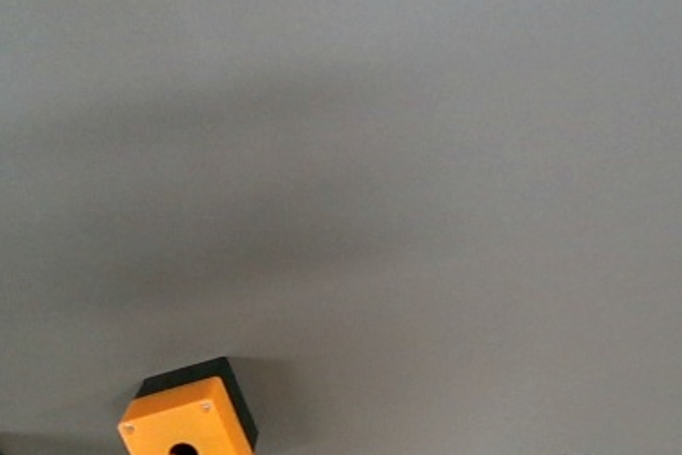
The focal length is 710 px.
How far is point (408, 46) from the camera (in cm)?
48.8
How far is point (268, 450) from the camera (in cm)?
57.8
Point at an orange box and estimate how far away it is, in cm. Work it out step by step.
Position in the image: (188, 424)
Endpoints: (129, 452), (249, 416)
Span in the image = √((249 - 129)² + (452 - 416)²) = 125 px
True span ≈ 9.0 cm
Distance = focal length × true span / span in the image = 710 × 9.0 / 125 = 51.1 cm
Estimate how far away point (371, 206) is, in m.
0.521
